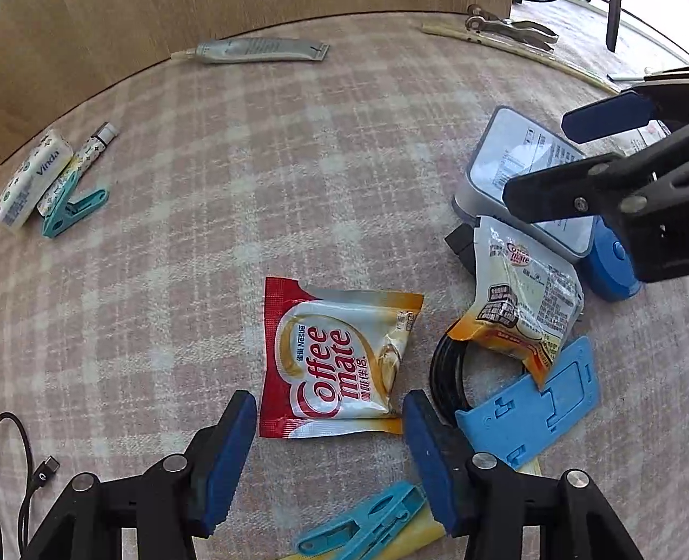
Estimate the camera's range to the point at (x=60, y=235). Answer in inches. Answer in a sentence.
In camera coordinates, the point at (x=60, y=235) has a depth of 6.1 in.

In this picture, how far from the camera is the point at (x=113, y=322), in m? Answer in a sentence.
Along the camera's viewing axis, the point at (x=113, y=322) is 0.136 m out.

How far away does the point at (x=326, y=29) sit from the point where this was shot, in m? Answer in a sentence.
Seen from the camera, the point at (x=326, y=29) lies at a depth of 0.203 m.

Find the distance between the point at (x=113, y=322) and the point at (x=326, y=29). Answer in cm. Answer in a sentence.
From the point at (x=113, y=322) to the point at (x=326, y=29) it is 24.7 cm.

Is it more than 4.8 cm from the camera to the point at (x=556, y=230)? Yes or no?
yes

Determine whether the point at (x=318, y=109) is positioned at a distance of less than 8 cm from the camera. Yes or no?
no

